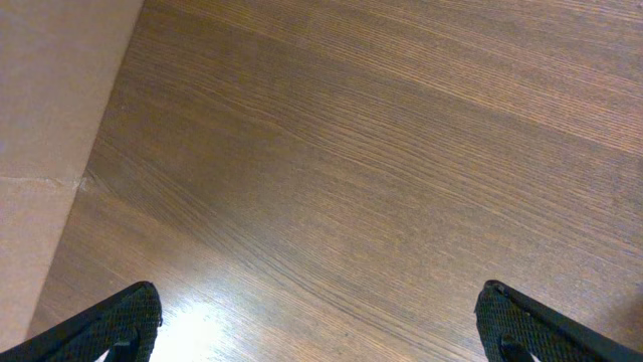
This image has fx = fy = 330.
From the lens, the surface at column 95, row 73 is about 0.45 m away.
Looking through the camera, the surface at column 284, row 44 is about 0.41 m away.
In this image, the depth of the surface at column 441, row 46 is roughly 0.36 m.
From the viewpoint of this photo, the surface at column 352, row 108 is 0.38 m away.
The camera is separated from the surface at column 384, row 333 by 0.36 m.
